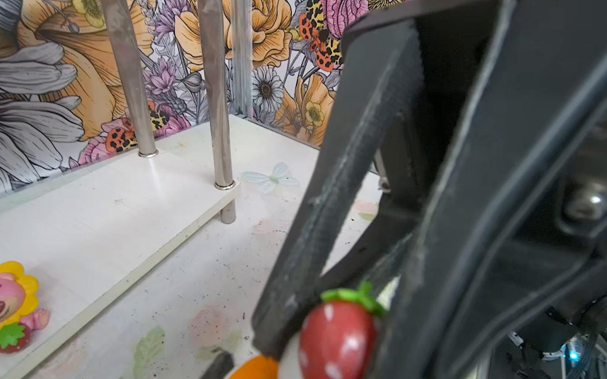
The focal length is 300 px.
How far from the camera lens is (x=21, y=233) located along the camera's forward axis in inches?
13.82

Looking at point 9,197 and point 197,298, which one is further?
point 9,197

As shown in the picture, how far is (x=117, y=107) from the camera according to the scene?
0.640 m

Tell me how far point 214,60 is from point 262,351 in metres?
0.363

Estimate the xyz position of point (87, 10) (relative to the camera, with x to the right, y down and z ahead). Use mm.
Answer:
(-375, -290, 541)

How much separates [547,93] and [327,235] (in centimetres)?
4.5

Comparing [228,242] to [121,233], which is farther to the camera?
[228,242]

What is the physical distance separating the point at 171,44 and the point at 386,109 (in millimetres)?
747

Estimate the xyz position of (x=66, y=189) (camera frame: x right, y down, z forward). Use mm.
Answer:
(-326, 0, 422)

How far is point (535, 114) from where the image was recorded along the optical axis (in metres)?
0.047

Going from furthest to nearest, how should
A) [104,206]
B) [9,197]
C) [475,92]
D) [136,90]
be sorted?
[9,197] → [136,90] → [104,206] → [475,92]

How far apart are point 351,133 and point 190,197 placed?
401 millimetres

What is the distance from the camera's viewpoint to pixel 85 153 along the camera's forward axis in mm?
621

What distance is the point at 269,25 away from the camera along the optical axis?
77.7cm

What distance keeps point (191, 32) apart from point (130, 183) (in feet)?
1.413

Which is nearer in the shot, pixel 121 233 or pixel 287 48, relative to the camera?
pixel 121 233

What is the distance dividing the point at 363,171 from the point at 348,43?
0.140 ft

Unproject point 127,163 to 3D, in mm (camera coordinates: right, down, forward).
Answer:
(-279, -37, 484)

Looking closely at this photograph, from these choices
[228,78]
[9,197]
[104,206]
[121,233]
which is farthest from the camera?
[228,78]

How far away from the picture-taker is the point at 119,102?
63.8 centimetres

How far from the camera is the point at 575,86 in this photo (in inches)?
1.80

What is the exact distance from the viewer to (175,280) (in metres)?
0.397

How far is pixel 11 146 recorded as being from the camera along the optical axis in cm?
51.9
